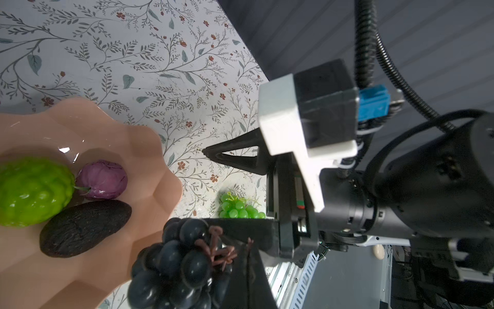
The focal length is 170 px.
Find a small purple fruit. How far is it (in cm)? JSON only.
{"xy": [102, 176], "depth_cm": 23.4}
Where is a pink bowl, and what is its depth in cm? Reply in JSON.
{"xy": [72, 134], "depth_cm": 24.9}
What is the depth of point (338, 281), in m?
0.547
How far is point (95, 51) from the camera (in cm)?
31.8
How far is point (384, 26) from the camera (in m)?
0.418
